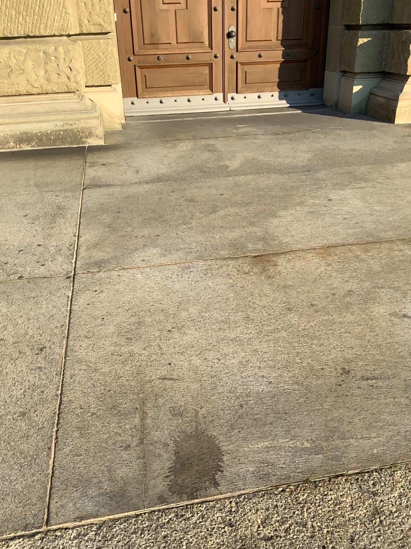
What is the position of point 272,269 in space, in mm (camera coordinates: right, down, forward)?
(337, -22, 2412)

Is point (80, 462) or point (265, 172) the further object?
point (265, 172)

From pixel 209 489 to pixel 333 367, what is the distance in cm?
67

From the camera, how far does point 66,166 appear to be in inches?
161

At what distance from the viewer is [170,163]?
160 inches

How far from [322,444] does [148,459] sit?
511 mm

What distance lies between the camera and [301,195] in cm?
335

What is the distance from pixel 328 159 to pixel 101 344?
123 inches

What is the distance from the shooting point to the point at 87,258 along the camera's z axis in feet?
8.37

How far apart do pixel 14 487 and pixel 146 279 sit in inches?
46.8

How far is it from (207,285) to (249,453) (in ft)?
3.27

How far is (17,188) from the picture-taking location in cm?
362

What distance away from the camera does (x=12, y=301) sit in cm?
219

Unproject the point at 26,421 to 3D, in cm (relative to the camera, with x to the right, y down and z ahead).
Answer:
(-57, 47, 153)

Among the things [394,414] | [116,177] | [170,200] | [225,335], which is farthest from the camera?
[116,177]

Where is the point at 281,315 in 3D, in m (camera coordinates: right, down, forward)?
(0.32, 0.17, 2.04)

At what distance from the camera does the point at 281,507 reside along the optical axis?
1250 millimetres

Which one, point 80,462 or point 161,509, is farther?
point 80,462

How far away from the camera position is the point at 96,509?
124cm

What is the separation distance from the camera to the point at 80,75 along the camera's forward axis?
4.64 m

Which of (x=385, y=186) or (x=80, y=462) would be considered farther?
(x=385, y=186)

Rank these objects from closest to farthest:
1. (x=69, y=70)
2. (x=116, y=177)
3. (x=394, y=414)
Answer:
(x=394, y=414)
(x=116, y=177)
(x=69, y=70)

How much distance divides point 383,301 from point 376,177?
6.25 ft
